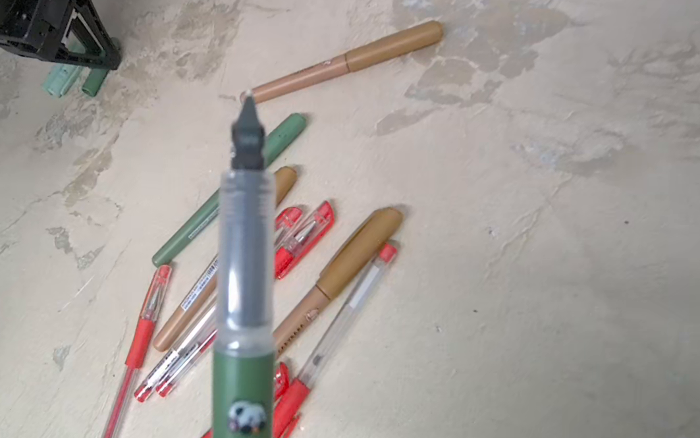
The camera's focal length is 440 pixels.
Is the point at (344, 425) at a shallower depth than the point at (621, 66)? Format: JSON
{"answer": true}
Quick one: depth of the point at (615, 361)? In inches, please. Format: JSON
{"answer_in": 8.7}
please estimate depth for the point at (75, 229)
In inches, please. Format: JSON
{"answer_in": 12.8}
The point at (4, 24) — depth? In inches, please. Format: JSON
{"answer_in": 11.3}
